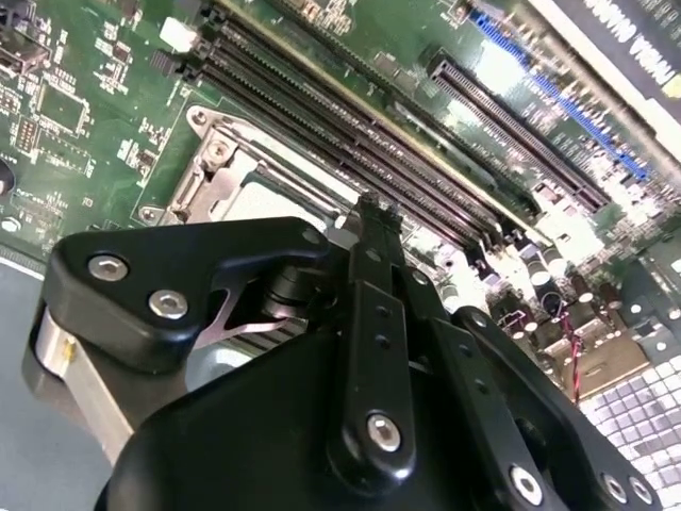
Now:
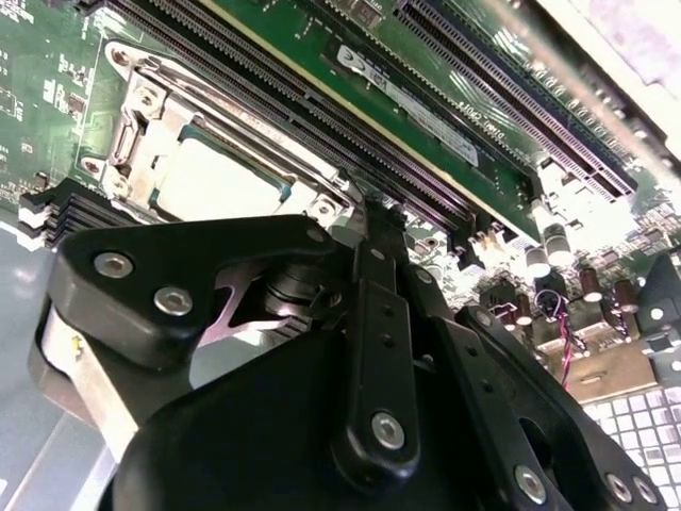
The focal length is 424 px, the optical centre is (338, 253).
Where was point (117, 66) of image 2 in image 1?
[194, 125]
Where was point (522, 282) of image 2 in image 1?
[524, 294]
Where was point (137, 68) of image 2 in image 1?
[214, 126]
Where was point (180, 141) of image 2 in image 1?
[242, 186]
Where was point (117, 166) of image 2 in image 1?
[177, 212]
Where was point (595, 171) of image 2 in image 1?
[579, 189]
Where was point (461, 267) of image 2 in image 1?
[482, 277]
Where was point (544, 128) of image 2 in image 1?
[539, 156]
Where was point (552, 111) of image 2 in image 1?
[546, 144]
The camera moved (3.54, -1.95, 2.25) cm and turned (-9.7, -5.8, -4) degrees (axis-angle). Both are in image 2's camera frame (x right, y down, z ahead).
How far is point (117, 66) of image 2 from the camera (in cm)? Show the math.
Same point in image 1: (194, 125)
Lens distortion: small
Without the rotation = (194, 125) rotated by (9.7, 5.8, 4) degrees = (244, 38)
Disparity in x = 244 - 117 = 127 px
Pixels from centre = 244 - 338 = -94 px
Depth = (focal length × move right - pixels from centre × move ahead) / disparity = (424 × 3.54 - (-94) × 2.25) / 127 = (1500.96 - (-211.5)) / 127 = 1712.46 / 127 = 13.5 cm
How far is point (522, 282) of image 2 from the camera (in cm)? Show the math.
Same point in image 1: (524, 294)
Lens distortion: small
Without the rotation = (524, 294) rotated by (9.7, 5.8, 4) degrees = (576, 237)
Disparity in x = 576 - 522 = 54 px
Pixels from centre = 576 - 338 = 238 px
Depth = (focal length × move right - pixels from centre × move ahead) / disparity = (424 × 3.54 - 238 × 2.25) / 54 = (1500.96 - 535.5) / 54 = 965.46 / 54 = 17.9 cm
